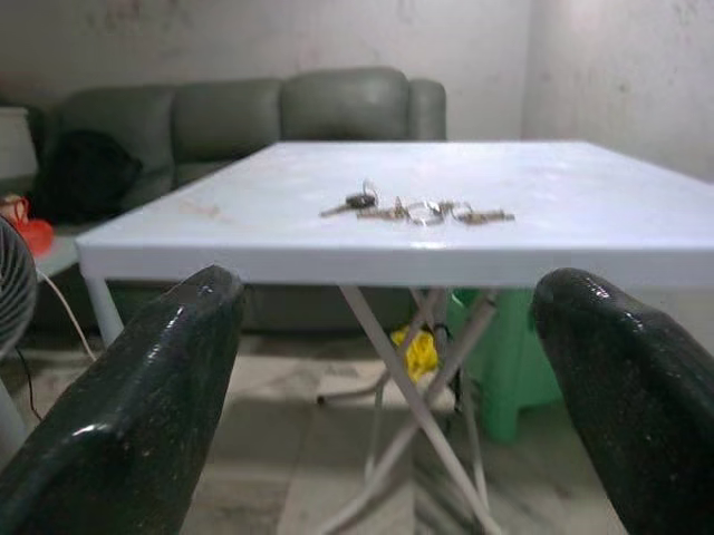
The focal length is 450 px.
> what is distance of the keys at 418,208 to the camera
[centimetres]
roughly 55.3 centimetres
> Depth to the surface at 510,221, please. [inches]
roughly 19.5 inches
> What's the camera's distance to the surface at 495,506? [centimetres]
roughly 94.2 centimetres
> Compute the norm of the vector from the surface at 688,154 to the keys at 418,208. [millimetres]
roughly 660 millimetres
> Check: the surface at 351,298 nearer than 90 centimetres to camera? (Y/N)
Y
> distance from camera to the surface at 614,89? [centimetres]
roughly 114.6 centimetres
